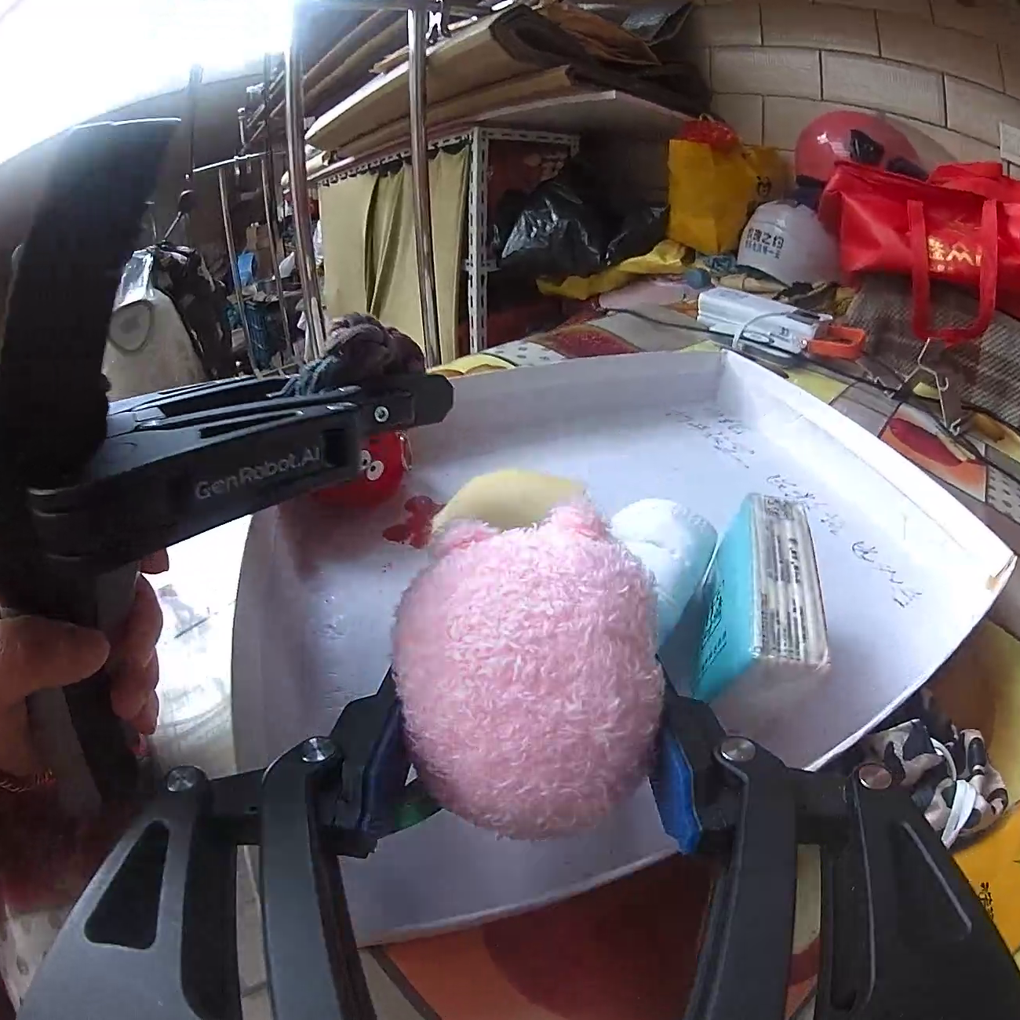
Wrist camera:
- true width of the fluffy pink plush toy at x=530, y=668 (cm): 5.1
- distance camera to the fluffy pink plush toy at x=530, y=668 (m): 0.084
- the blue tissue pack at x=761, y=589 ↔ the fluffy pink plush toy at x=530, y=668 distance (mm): 74
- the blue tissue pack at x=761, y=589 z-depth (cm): 12.1
